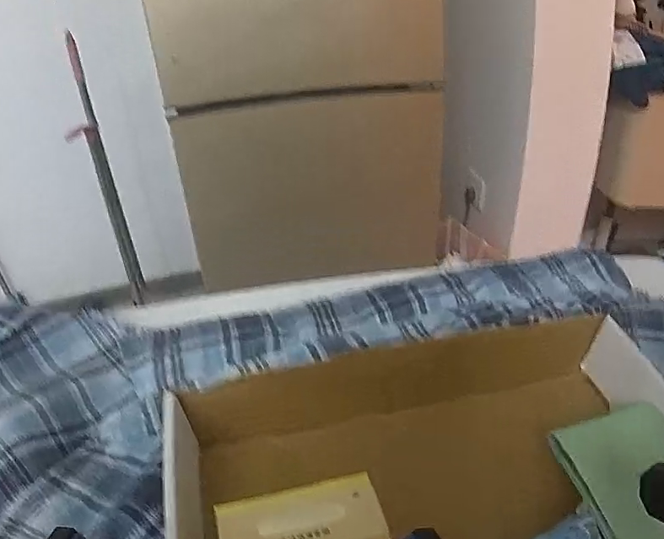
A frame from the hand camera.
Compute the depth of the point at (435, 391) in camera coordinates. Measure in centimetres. about 25.7 cm
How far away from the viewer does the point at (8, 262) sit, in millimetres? about 1423 mm
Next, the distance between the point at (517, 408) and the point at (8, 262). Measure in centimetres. about 161.3 cm
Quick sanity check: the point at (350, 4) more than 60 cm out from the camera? yes
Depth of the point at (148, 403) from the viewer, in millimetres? about 261 mm
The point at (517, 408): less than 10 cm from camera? no
